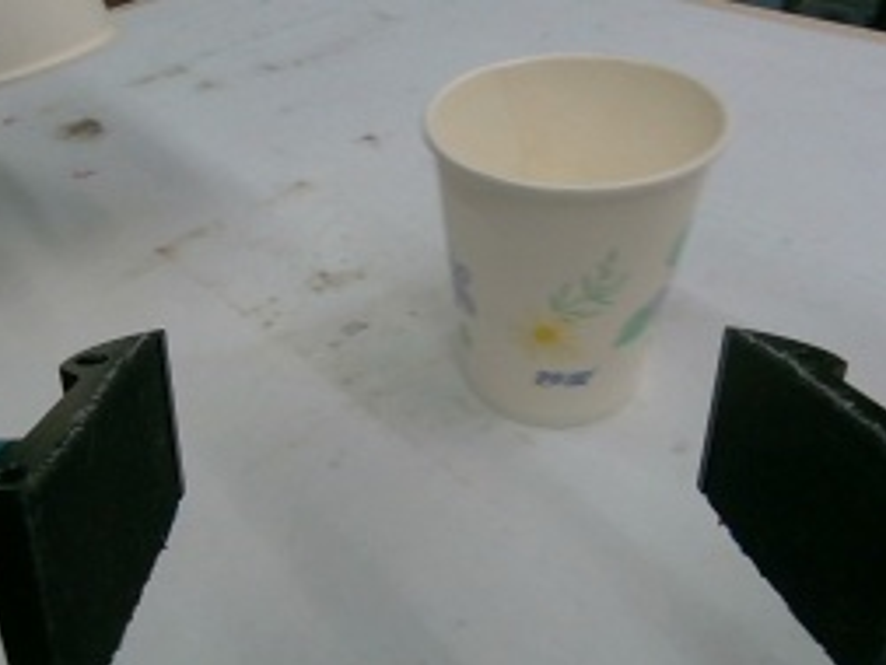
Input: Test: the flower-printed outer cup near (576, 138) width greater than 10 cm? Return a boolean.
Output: false
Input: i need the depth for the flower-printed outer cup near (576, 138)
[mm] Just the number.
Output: 212
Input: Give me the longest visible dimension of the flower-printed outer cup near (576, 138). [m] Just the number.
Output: 0.095
